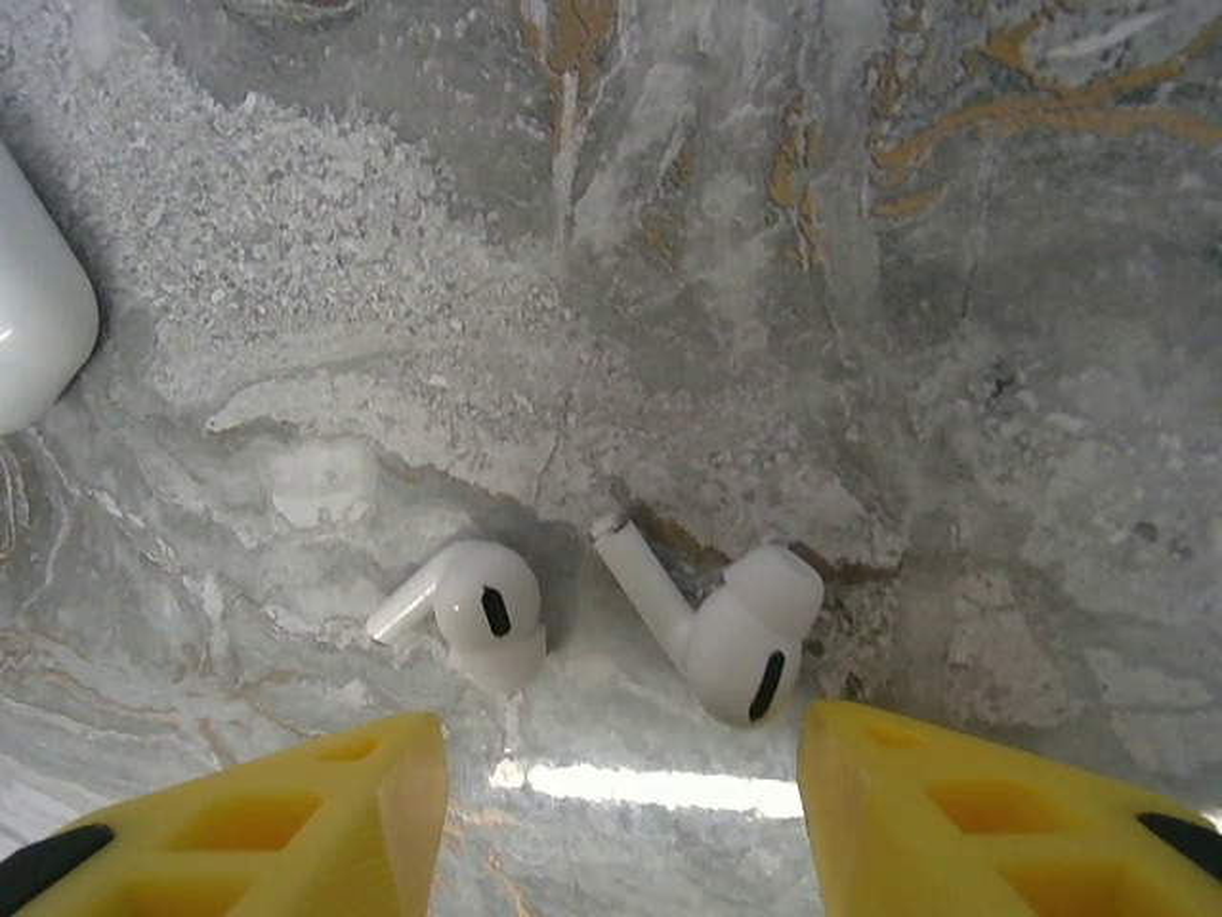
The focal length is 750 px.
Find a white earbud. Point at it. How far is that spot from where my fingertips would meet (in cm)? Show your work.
Where the fingertips would meet: at (621, 741), depth ≈ 9.3 cm
White earbud: at (482, 591), depth ≈ 10.3 cm
Forward = object depth - fingertip depth = 10.3 - 9.3 = 1.0 cm
Right of the fingertips ≈ -1.9 cm
Down from the fingertips ≈ -1.7 cm
Total distance = √(forward² + right² + down²) = √(1.0² + (-1.9)² + (-1.7)²) = 2.7 cm
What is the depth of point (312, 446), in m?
0.128
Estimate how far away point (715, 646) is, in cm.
9.9
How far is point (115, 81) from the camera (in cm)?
13.4
